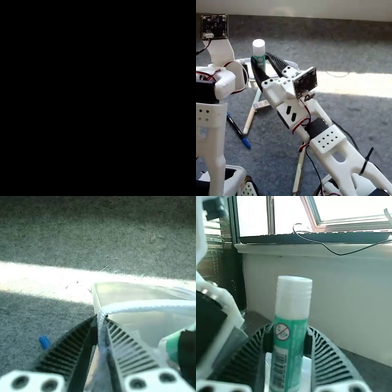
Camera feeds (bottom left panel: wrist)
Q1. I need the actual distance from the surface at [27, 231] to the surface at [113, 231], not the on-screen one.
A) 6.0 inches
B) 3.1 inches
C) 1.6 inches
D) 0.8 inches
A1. A

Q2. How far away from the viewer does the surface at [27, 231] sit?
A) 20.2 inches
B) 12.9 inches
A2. B

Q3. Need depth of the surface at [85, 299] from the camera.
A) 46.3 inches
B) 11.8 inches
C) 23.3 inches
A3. B

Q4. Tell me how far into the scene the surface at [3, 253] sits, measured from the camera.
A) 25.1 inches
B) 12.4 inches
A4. B

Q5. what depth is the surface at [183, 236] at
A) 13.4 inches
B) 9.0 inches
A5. A

